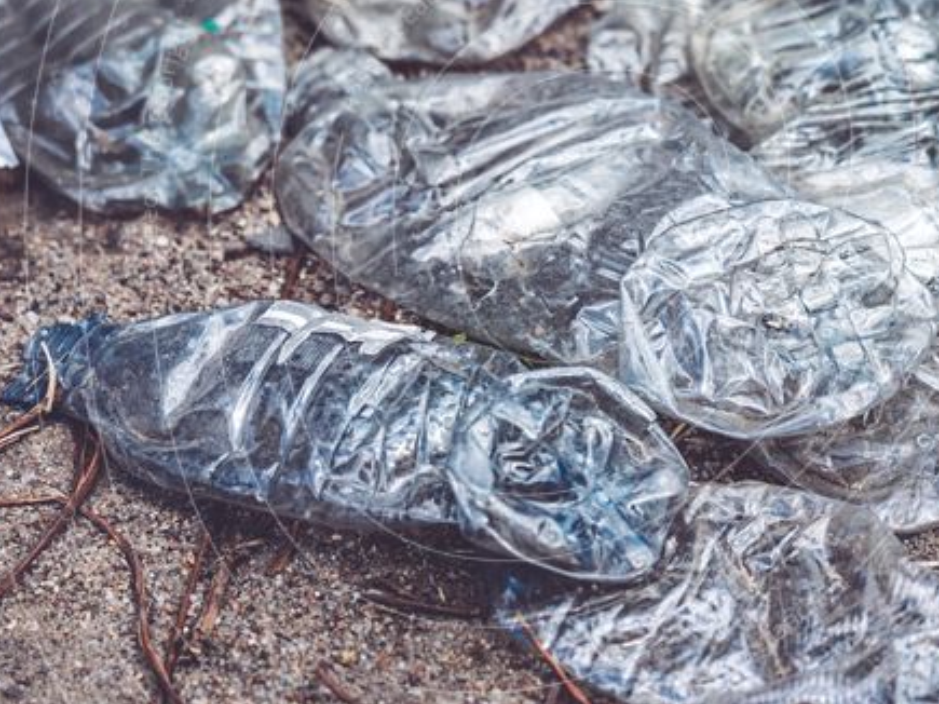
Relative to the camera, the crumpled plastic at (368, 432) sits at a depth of 0.680 metres.
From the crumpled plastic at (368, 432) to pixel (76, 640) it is 0.102 metres.
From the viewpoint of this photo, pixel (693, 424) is 0.693 metres away.
